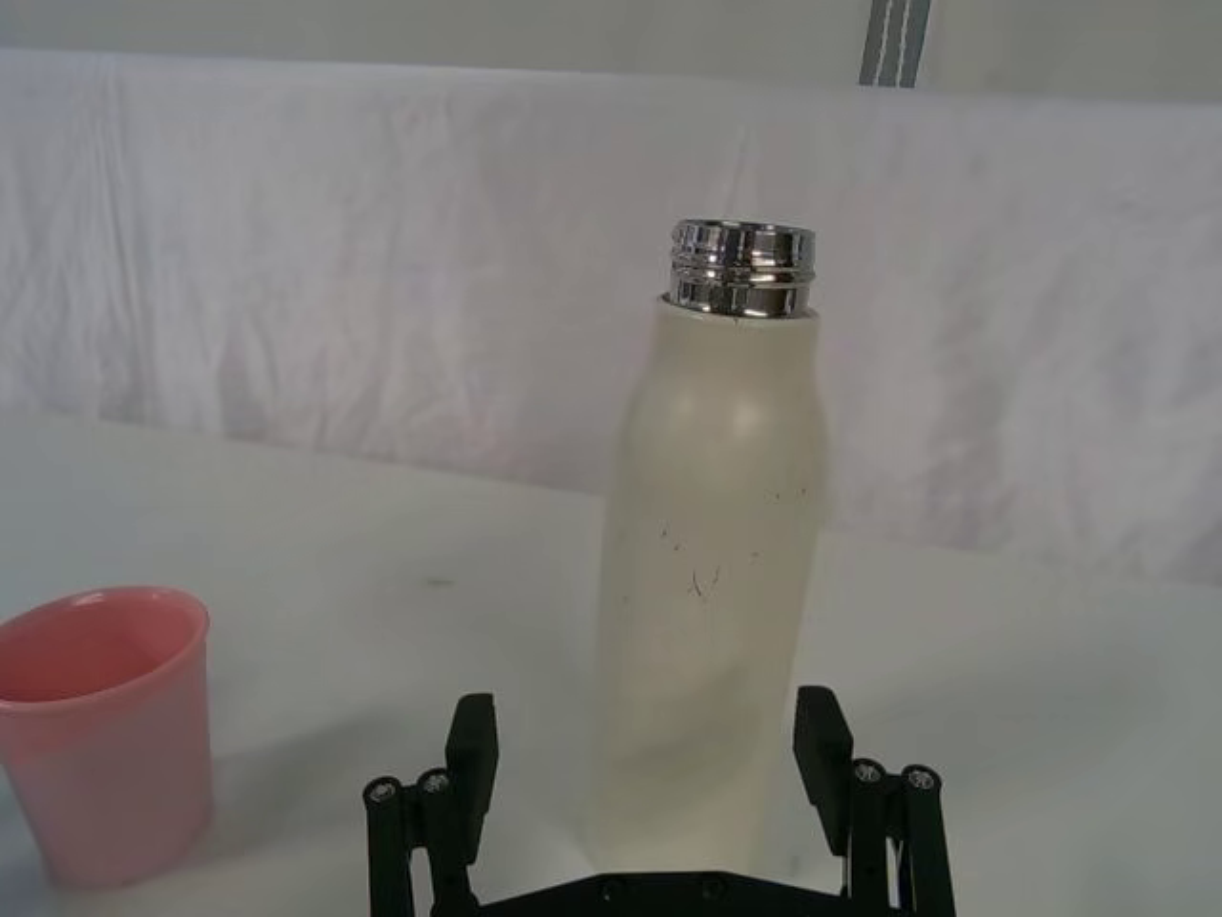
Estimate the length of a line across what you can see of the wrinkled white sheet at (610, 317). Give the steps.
Real span ≈ 30.8 cm
Edges: (602, 478), (623, 79)
Span in the image = √((623 − 602)² + (478 − 79)²) = 400 px
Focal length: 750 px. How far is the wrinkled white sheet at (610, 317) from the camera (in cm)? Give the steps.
Distance = focal length × real span / span in the image = 750 × 30.8 / 400 = 57.8 cm
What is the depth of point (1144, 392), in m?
0.540
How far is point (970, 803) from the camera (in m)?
0.314
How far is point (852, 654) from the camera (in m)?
0.412
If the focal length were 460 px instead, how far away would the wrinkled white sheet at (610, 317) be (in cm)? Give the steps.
Distance = focal length × real span / span in the image = 460 × 30.8 / 400 = 35.4 cm
